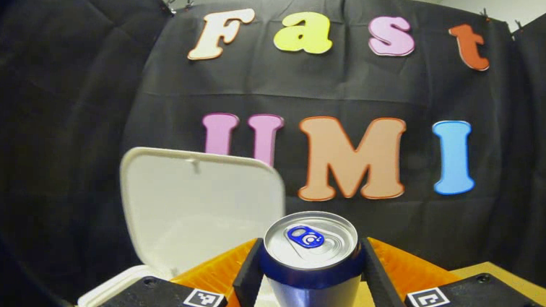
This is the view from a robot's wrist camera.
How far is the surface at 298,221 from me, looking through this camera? 0.128 m
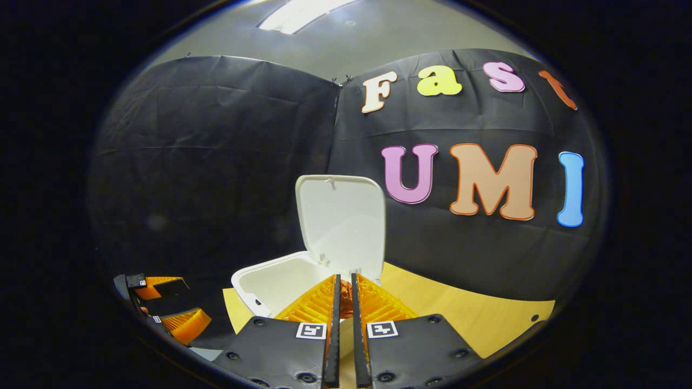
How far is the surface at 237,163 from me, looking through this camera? 0.968 m
